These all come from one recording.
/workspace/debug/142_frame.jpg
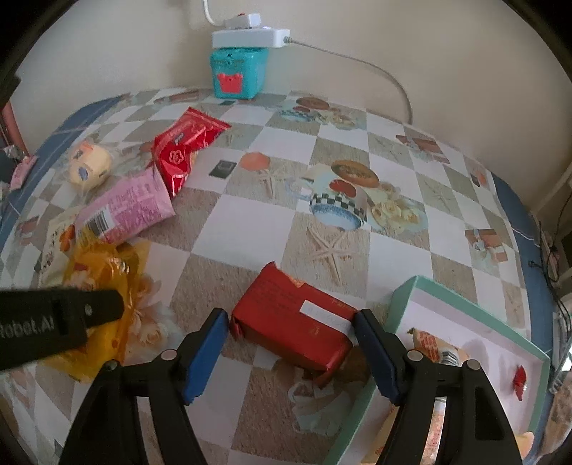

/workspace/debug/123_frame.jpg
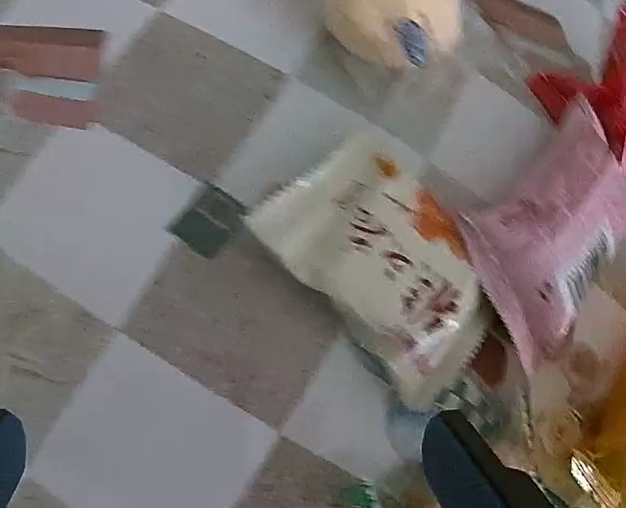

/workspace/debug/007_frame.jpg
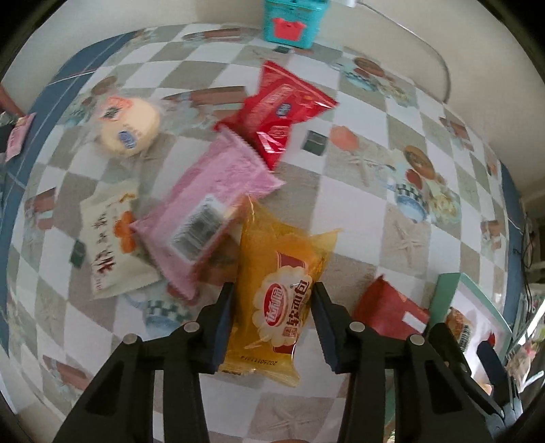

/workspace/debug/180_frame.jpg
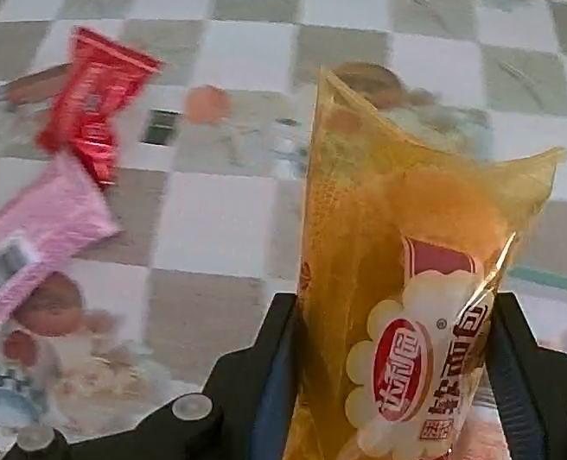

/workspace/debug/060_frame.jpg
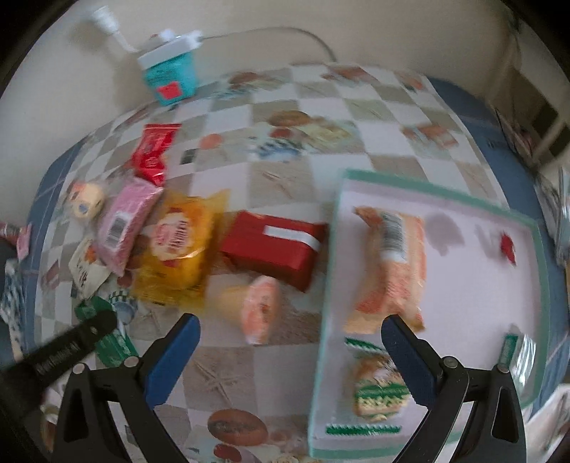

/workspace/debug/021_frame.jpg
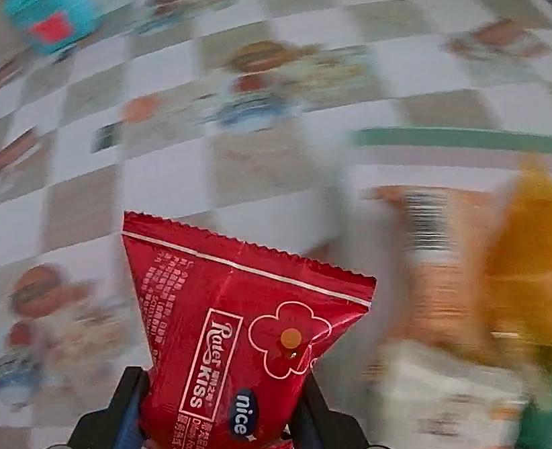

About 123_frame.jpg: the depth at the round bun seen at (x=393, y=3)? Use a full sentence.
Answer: Relative to the camera, the round bun seen at (x=393, y=3) sits at a depth of 0.185 m.
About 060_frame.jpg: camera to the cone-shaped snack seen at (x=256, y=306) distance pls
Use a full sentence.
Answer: The cone-shaped snack seen at (x=256, y=306) sits 0.137 m from the camera.
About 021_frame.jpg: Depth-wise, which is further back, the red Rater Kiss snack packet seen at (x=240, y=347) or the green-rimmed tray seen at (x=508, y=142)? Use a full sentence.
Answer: Out of the red Rater Kiss snack packet seen at (x=240, y=347) and the green-rimmed tray seen at (x=508, y=142), the one further from the camera is the green-rimmed tray.
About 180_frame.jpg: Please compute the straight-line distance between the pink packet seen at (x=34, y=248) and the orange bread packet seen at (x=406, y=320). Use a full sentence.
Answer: From the pink packet seen at (x=34, y=248) to the orange bread packet seen at (x=406, y=320) it is 0.238 m.
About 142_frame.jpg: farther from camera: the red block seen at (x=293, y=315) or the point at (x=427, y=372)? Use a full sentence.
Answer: Comparing how far the red block seen at (x=293, y=315) and the point at (x=427, y=372) are from the camera, the farther is the red block seen at (x=293, y=315).
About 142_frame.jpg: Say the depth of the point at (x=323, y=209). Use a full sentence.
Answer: The estimated depth of the point at (x=323, y=209) from the camera is 0.183 m.
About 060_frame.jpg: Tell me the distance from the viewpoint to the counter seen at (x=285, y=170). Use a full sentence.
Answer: The camera sees the counter seen at (x=285, y=170) at a depth of 0.214 m.
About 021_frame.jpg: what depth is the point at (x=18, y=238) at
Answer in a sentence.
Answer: The camera's distance to the point at (x=18, y=238) comes out to 0.270 m.
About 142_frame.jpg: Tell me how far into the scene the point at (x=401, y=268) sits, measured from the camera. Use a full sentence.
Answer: In camera coordinates, the point at (x=401, y=268) has a depth of 0.164 m.
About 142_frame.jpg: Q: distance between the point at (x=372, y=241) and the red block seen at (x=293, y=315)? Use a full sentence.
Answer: The point at (x=372, y=241) and the red block seen at (x=293, y=315) are 0.099 m apart.
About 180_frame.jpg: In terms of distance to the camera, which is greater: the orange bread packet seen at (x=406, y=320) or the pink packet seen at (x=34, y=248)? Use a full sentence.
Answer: Checking the orange bread packet seen at (x=406, y=320) against the pink packet seen at (x=34, y=248), the farther from the camera turns out to be the pink packet.
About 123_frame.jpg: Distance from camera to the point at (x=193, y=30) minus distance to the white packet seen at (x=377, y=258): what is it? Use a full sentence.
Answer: The depth offset of the point at (x=193, y=30) relative to the white packet seen at (x=377, y=258) is 0.031 m.
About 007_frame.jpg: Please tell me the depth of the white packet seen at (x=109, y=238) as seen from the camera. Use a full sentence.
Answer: The image puts the white packet seen at (x=109, y=238) at a depth of 0.120 m.
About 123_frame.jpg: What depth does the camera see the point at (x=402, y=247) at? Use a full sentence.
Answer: The estimated depth of the point at (x=402, y=247) from the camera is 0.176 m.
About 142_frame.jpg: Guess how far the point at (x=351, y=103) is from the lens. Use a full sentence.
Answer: Measured from the camera, the point at (x=351, y=103) is 0.308 m away.
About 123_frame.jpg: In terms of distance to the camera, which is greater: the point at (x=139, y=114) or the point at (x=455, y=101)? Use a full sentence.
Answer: Of the point at (x=139, y=114) and the point at (x=455, y=101), the one sitting further away is the point at (x=455, y=101).
